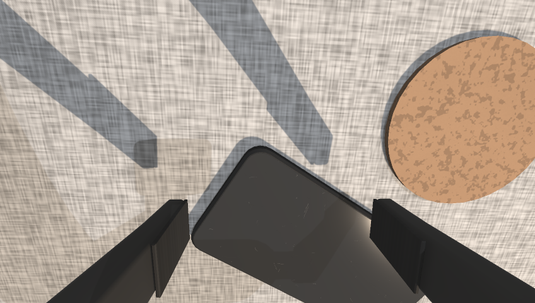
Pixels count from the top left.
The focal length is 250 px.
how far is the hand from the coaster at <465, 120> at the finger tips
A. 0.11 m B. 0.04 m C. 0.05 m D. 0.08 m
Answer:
A
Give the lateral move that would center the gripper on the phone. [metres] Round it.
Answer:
0.01 m to the right
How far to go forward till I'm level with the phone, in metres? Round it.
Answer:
0.03 m
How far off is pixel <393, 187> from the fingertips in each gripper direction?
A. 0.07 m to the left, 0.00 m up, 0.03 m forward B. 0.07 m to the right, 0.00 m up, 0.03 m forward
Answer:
B
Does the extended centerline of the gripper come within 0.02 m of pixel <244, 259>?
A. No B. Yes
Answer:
A
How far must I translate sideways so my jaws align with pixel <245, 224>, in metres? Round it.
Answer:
0.02 m to the left
